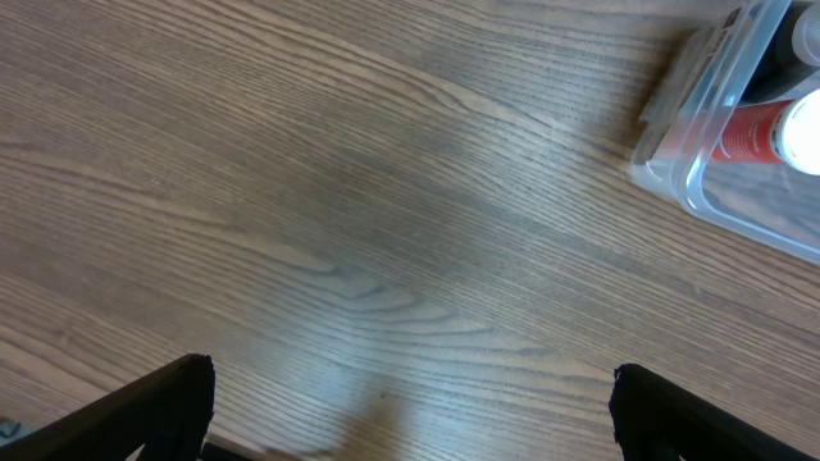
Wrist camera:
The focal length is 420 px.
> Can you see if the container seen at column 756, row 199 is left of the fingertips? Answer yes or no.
no
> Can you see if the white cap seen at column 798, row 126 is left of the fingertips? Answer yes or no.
no
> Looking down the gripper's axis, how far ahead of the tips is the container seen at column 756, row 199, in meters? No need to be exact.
0.21 meters
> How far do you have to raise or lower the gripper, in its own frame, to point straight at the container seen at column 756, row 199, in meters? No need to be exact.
0.04 meters down
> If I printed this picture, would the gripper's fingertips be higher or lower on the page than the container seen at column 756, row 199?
lower
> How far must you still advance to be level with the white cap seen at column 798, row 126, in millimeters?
93 millimeters
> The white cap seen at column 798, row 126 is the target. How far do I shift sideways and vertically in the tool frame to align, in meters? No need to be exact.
0.15 meters right / 0.04 meters up
